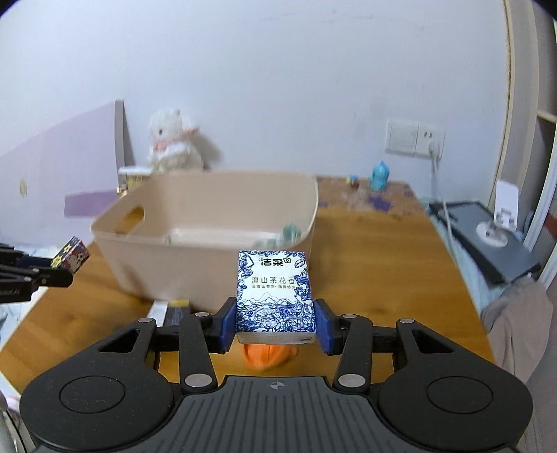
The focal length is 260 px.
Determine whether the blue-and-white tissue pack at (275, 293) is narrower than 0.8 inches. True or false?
False.
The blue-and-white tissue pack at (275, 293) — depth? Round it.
14 centimetres.
